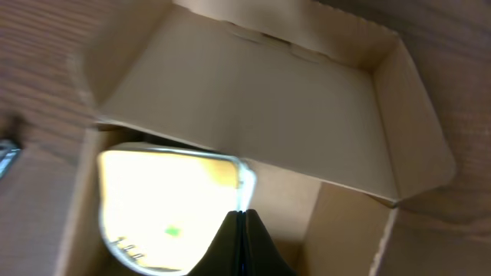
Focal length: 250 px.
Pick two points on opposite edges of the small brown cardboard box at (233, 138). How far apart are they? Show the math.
Physical size ≈ 20.8 cm
Endpoints: (86, 138), (443, 138)
Size in the image = 443 - 86 = 357 px
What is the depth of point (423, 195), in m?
0.272
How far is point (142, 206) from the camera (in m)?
0.148
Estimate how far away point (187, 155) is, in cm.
14.6
